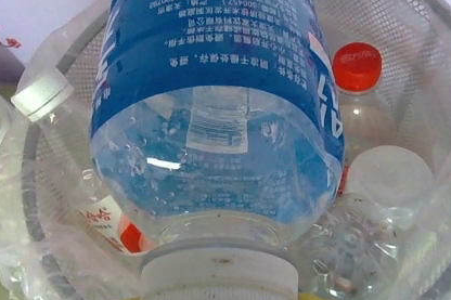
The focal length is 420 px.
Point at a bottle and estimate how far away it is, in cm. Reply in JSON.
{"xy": [217, 128], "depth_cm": 8.7}
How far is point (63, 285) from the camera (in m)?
0.212
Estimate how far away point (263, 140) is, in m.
0.089
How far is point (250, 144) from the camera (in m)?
0.088
